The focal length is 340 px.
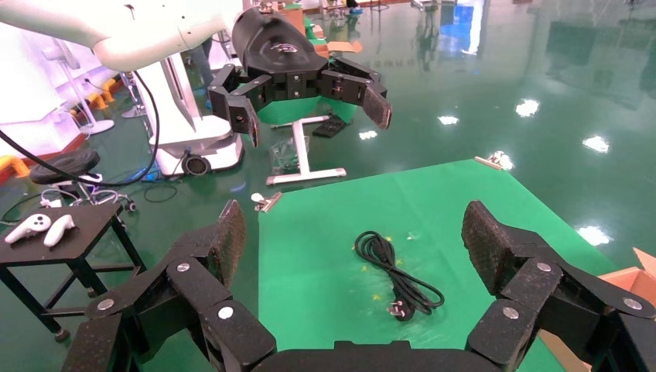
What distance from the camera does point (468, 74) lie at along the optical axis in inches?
122.43

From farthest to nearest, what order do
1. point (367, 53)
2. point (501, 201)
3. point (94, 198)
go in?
1. point (367, 53)
2. point (94, 198)
3. point (501, 201)

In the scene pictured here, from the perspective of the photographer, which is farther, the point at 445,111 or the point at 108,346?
the point at 445,111

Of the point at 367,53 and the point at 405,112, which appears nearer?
the point at 405,112

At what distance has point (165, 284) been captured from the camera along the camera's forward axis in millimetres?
99

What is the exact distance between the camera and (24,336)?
4.253 feet

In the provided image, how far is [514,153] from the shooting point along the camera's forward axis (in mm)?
2038

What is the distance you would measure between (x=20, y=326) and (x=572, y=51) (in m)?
4.688

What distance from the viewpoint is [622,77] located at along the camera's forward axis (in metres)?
2.842

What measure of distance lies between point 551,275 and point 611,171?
7.590 feet

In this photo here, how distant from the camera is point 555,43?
3.648 meters

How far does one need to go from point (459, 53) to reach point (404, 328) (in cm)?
373.3

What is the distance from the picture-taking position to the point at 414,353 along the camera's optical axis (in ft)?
0.220

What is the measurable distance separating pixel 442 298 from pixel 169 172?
215.2cm

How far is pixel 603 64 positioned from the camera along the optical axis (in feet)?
10.211

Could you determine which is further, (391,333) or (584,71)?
(584,71)

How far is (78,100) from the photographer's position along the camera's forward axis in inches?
127.57

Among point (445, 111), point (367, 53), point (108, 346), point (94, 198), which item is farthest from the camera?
point (367, 53)

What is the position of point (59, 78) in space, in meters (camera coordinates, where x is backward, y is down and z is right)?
(-3.106, -1.031, -2.513)

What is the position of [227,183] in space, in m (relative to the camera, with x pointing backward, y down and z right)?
(-2.192, -0.042, -0.665)

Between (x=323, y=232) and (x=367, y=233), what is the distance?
8.8 cm

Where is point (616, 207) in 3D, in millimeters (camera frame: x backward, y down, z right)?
(-1627, 86, 1397)

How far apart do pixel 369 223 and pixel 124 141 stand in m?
2.738
